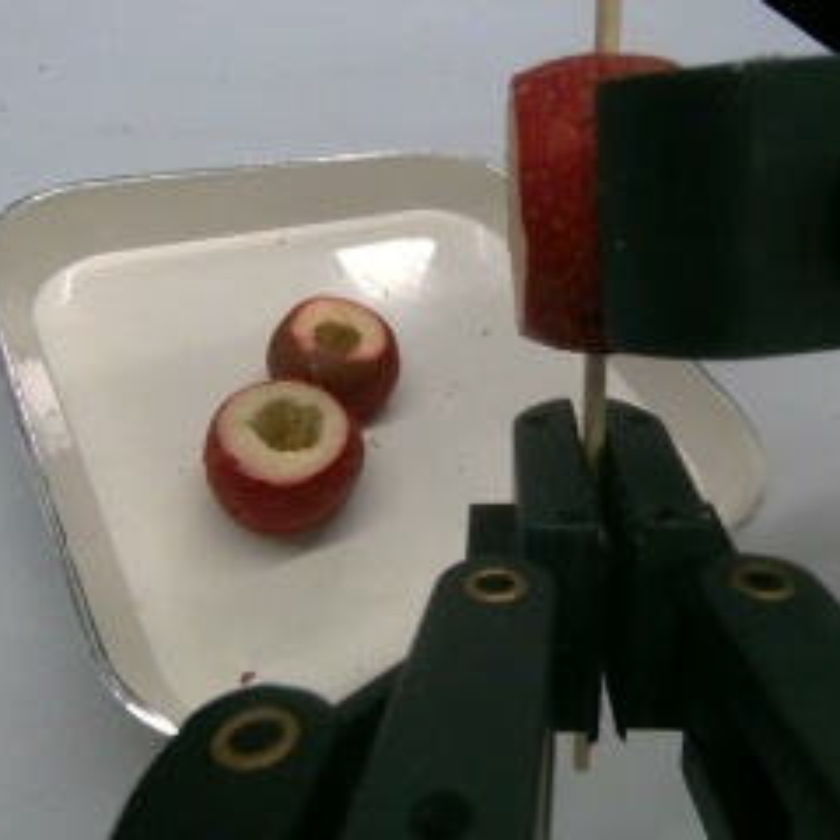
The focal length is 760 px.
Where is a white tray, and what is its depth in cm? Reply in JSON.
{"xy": [141, 271], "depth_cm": 19.5}
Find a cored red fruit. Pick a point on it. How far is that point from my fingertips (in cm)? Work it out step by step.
Where the fingertips would meet: at (566, 470), depth ≈ 11.4 cm
Cored red fruit: at (285, 446), depth ≈ 15.1 cm
Ahead = object depth - fingertip depth = 15.1 - 11.4 = 3.7 cm
Right of the fingertips ≈ -5.3 cm
Down from the fingertips ≈ -0.2 cm
Straight-line distance = √(ahead² + right² + down²) = √(3.7² + (-5.3)² + (-0.2)²) = 6.5 cm
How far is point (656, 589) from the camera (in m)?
0.068
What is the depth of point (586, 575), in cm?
7.0
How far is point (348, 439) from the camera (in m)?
0.151
